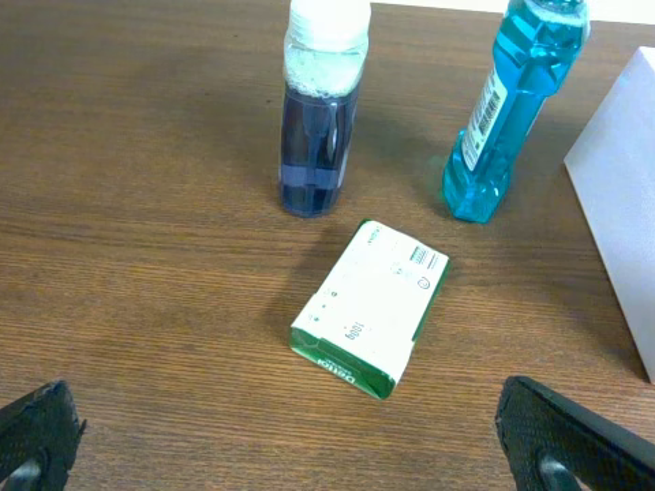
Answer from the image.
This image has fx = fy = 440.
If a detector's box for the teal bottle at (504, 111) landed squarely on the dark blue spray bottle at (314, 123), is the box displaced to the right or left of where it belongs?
Left

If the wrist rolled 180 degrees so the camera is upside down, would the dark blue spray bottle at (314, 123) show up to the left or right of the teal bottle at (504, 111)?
Right

